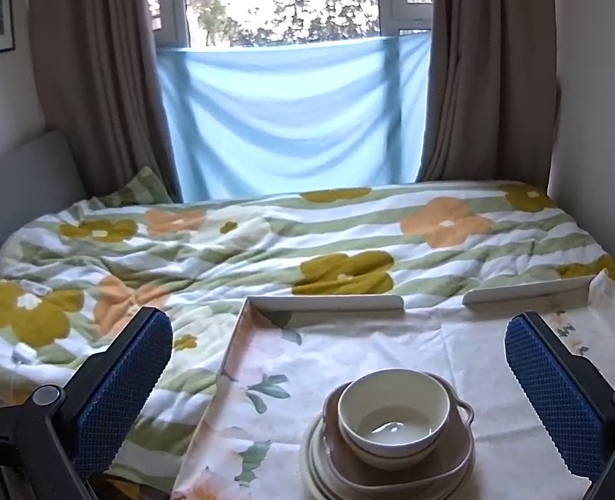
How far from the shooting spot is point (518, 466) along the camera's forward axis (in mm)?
398

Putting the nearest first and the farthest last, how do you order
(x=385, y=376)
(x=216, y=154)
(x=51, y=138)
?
1. (x=385, y=376)
2. (x=51, y=138)
3. (x=216, y=154)

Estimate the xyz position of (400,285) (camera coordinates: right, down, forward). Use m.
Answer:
(0.247, 0.098, 1.036)

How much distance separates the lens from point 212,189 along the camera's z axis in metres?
1.825

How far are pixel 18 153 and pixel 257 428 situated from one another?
1.375 meters

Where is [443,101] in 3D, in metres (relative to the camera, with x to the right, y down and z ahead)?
(0.551, -0.598, 1.464)

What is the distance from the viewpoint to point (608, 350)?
1.691 ft

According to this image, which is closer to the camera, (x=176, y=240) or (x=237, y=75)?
(x=176, y=240)

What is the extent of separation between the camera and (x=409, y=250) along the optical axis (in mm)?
1193

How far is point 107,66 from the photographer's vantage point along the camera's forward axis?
4.742ft

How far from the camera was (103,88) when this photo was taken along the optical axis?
58.06 inches

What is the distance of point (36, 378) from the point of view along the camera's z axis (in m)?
0.707

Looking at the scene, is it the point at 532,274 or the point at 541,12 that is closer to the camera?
the point at 532,274

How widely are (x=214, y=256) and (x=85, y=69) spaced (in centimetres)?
111.1

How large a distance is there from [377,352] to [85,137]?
163.8 centimetres

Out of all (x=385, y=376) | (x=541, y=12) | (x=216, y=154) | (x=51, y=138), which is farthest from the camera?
(x=216, y=154)

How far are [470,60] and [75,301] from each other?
1.615 metres

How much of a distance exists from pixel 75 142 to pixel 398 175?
1538mm

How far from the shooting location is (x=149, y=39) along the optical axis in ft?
4.774

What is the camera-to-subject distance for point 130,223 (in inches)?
54.36

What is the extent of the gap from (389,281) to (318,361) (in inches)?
19.97

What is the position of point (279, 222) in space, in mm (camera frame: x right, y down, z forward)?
(-97, -93, 1358)

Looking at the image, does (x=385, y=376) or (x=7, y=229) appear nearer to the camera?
(x=385, y=376)
